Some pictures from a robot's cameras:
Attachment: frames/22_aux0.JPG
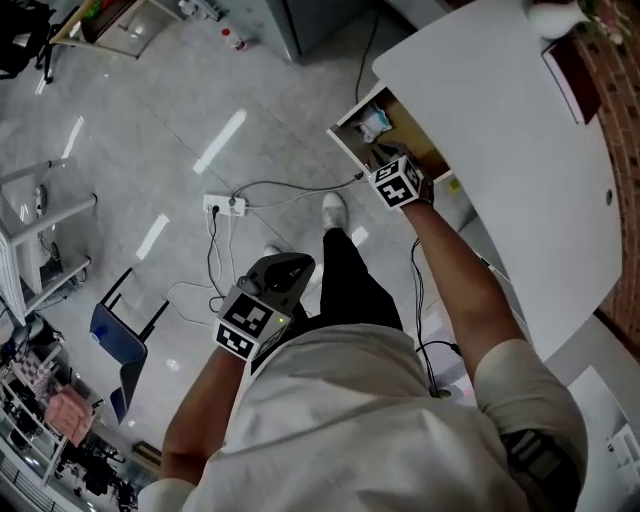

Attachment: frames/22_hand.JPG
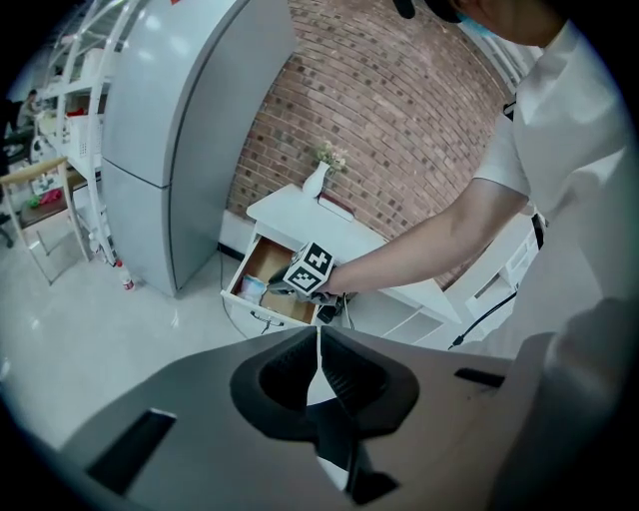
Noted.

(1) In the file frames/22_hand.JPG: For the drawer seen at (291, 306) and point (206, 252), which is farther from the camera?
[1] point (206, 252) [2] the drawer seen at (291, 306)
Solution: [1]
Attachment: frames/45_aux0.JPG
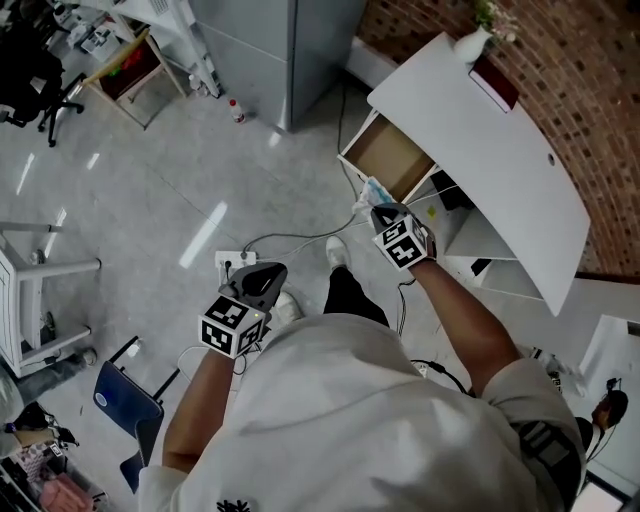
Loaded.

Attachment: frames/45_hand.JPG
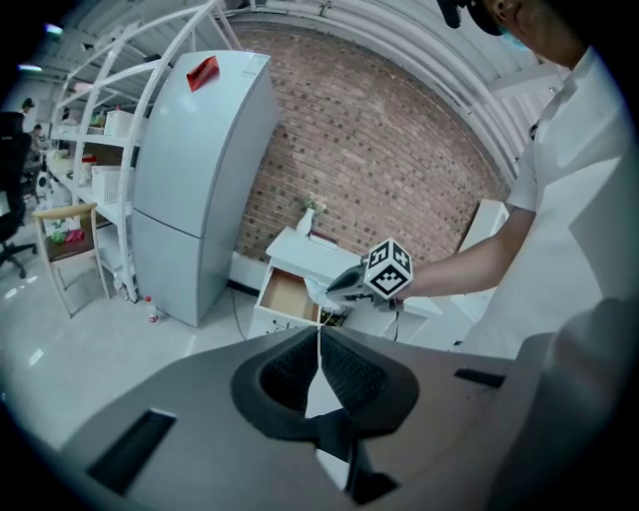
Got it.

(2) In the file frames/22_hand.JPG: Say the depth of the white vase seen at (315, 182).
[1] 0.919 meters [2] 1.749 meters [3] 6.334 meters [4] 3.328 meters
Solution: [1]
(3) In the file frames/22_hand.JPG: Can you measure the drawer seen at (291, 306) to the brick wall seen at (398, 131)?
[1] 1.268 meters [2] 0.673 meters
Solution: [1]
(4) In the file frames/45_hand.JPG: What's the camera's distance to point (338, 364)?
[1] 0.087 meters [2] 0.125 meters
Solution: [1]
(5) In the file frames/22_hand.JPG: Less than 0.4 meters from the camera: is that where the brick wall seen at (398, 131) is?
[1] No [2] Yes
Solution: [1]
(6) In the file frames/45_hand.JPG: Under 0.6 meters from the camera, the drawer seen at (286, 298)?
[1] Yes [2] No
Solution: [2]
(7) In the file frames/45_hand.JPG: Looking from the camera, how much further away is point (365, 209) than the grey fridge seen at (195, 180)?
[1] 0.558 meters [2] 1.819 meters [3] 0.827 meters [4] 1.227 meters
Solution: [3]
